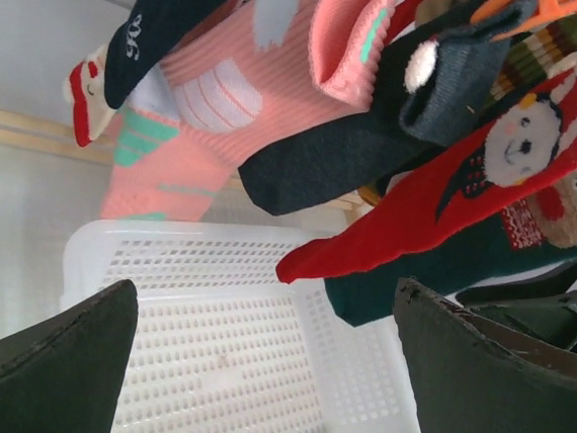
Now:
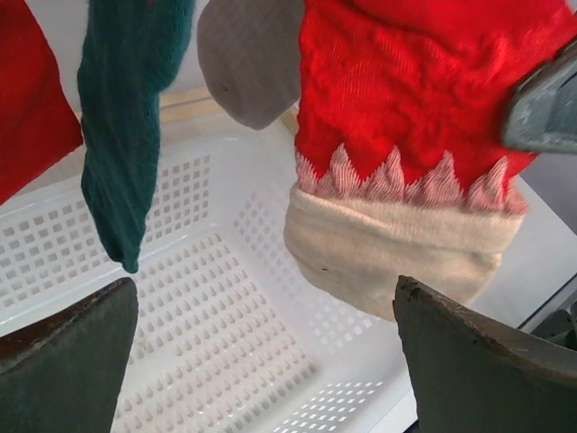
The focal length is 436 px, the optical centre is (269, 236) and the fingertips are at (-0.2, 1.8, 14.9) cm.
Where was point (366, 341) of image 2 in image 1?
[380, 424]
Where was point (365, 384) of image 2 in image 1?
out of view
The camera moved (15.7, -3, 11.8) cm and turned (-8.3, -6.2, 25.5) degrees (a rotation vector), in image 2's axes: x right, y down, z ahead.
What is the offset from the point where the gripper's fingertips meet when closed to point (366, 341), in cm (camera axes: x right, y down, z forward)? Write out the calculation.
Match in image 1: (380, 424)
Lens distortion: small
Corrected for the turn = (380, 424) rotated by (8.3, 6.2, -25.5) degrees = (482, 286)
Disparity in x = 482 - 366 = 116 px
Pixels from centre = 482 - 269 = 213 px
Depth = (focal length · move right - pixels from centre · move ahead) / disparity = (436 · 15.7 - 213 · 11.8) / 116 = (6845.2 - 2513.4) / 116 = 4331.8 / 116 = 37.3 cm
Right of the camera = (x - centre x) · depth / focal length = (366 - 269) · 37.3 / 436 = 8.3 cm
Down from the camera = (y - centre y) · depth / focal length = (341 - 236) · 37.3 / 436 = 9.0 cm
From the fingertips = (right, down, depth) - fingertips = (8.3, 9.0, 37.3) - (-0.2, 1.8, 14.9) = (8.5, 7.2, 22.4) cm
Between the fingers? no
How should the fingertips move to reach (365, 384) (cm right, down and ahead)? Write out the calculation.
Match in image 1: out of view, so can't triangulate
Depth ≈ 33.8 cm
Right of the camera = (x - centre x) · depth / focal length = (365 - 269) · 33.8 / 436 = 7.4 cm
Down from the camera = (y - centre y) · depth / focal length = (384 - 236) · 33.8 / 436 = 11.5 cm
From the fingertips = (right, down, depth) - fingertips = (7.4, 11.5, 33.8) - (-0.2, 1.8, 14.9) = (7.6, 9.7, 18.9) cm
Between the fingers? no
